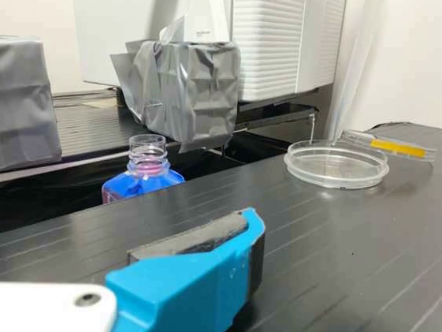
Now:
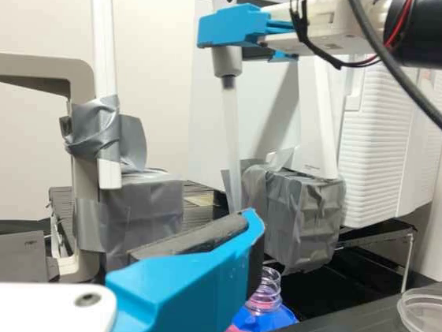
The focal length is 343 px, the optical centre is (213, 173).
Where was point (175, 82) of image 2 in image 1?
out of view
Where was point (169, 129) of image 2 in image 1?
[63, 34]
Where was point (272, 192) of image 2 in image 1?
[162, 66]
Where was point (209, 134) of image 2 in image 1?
[97, 19]
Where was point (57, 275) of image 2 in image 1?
out of view
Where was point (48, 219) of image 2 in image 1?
out of view
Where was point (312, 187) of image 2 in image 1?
[201, 51]
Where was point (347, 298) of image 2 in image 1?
hidden
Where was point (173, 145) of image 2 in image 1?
[71, 53]
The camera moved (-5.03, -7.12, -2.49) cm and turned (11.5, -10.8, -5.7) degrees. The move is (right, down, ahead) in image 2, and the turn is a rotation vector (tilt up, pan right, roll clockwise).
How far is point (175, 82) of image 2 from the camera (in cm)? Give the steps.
Same point in image 1: out of view, so can't triangulate
Estimated depth ≈ 110.6 cm
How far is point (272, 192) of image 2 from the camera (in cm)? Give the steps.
Same point in image 1: (162, 66)
Lens distortion: small
Without the rotation = (162, 66) rotated by (-11.5, 10.8, 5.7) degrees = (235, 137)
Shift in y = 137 - 192 = -55 px
Pixels from centre = 137 - 173 = -36 px
Depth = (focal length * move down - pixels from centre * move ahead) / shift = (343 * (-7.12) - (-36) * (-2.49)) / (-55) = (-2442.16 - 89.64) / (-55) = -2531.8 / (-55) = 46.0 cm
